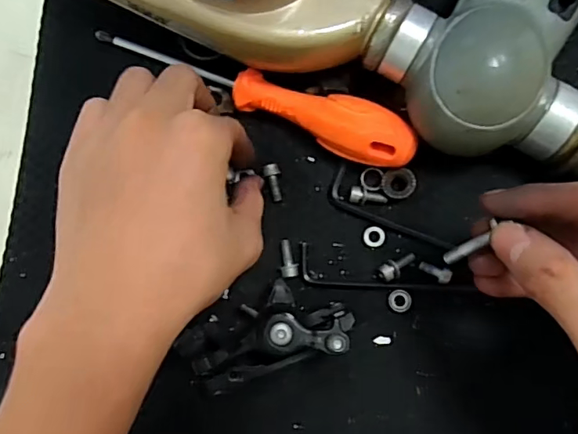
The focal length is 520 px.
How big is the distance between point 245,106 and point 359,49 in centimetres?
7.4

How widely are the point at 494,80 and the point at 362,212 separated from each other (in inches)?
3.81

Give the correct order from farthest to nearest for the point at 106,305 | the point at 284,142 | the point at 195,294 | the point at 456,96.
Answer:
1. the point at 284,142
2. the point at 456,96
3. the point at 195,294
4. the point at 106,305

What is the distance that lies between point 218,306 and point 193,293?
8.7cm

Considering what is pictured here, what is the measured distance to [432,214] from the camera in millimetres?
289

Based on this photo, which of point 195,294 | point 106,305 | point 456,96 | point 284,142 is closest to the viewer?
point 106,305

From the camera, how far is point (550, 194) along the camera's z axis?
19.6cm

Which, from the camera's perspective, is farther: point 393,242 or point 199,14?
point 393,242

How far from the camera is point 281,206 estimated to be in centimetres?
30.0

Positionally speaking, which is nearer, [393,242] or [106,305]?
[106,305]

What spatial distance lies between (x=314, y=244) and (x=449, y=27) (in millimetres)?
133

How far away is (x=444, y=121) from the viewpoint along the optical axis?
0.826ft

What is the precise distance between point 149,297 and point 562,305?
0.148 metres

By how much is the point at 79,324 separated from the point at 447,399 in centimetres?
18.9

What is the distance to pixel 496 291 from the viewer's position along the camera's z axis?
224 millimetres

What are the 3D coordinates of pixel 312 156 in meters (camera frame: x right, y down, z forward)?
(0.014, -0.036, 0.303)

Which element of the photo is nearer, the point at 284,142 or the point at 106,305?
the point at 106,305

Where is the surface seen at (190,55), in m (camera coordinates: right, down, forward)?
(-0.058, -0.096, 0.305)

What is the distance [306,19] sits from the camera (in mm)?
256

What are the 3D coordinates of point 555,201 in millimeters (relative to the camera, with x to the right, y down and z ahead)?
(101, -6, 195)

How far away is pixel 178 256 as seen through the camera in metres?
0.205

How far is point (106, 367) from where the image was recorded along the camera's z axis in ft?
0.610

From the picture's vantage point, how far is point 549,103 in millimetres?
252
